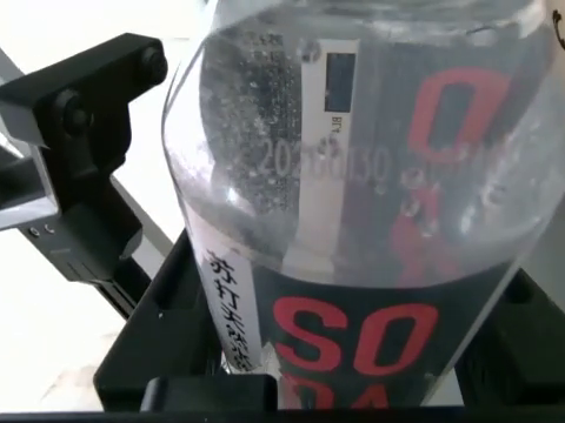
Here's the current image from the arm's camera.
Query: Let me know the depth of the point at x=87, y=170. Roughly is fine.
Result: roughly 9 inches
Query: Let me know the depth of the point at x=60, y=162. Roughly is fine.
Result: roughly 9 inches
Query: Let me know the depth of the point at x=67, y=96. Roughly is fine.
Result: roughly 7 inches
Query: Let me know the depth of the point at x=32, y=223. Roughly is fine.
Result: roughly 11 inches
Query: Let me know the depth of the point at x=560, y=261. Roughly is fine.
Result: roughly 56 inches
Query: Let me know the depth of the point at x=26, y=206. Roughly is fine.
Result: roughly 11 inches
